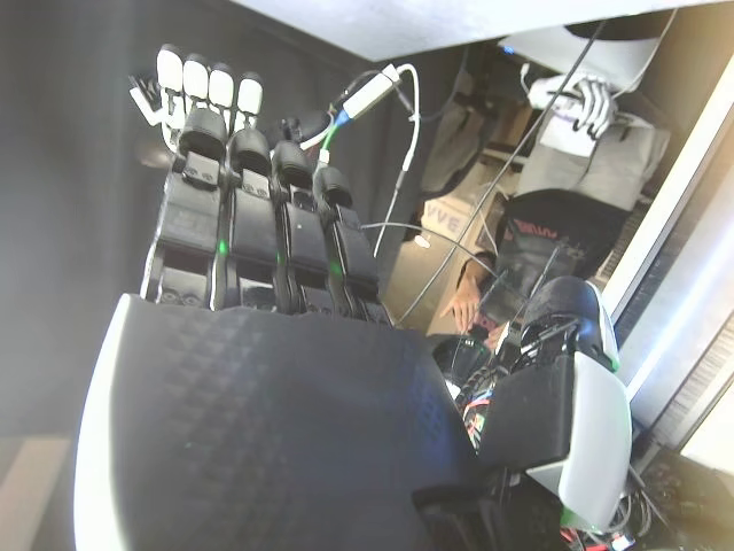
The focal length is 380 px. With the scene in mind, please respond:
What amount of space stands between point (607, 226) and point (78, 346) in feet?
5.076

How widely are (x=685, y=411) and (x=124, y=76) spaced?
0.954 metres

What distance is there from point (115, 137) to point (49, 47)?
0.507 feet

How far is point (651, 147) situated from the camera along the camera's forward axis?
1.154m

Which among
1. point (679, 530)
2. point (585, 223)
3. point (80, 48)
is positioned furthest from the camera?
point (585, 223)

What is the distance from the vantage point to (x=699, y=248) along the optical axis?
379mm

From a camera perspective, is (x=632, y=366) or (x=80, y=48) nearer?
(x=632, y=366)

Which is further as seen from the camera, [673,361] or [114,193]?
[114,193]

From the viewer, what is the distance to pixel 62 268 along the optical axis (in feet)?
2.419

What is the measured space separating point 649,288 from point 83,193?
36.29 inches

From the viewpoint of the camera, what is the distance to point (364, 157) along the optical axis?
3.134 ft

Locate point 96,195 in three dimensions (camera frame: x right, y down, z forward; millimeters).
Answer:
(-539, -204, 713)

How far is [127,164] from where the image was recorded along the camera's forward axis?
0.717 m

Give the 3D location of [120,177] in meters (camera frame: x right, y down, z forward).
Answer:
(-0.496, -0.240, 0.720)

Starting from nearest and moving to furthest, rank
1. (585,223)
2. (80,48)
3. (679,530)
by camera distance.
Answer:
(679,530)
(80,48)
(585,223)

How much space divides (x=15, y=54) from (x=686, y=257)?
0.986m

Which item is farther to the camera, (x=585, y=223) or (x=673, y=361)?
(x=585, y=223)

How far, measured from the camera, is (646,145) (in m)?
1.148

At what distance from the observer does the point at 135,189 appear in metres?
0.741

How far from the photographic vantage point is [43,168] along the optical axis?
0.657m

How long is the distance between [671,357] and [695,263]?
99 millimetres

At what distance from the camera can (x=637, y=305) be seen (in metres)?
0.421

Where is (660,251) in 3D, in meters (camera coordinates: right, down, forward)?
(0.308, -0.055, 0.411)
